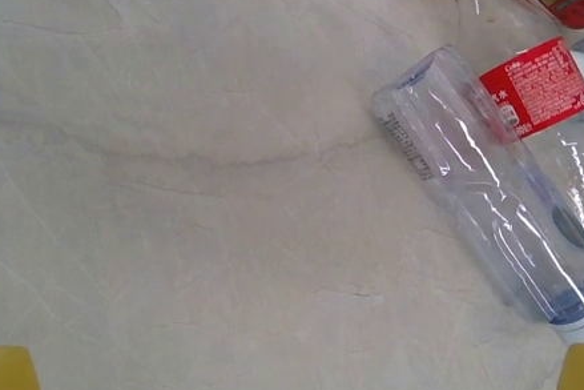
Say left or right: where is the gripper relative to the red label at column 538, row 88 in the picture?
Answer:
Left
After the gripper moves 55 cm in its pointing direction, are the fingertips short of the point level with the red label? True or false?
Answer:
False
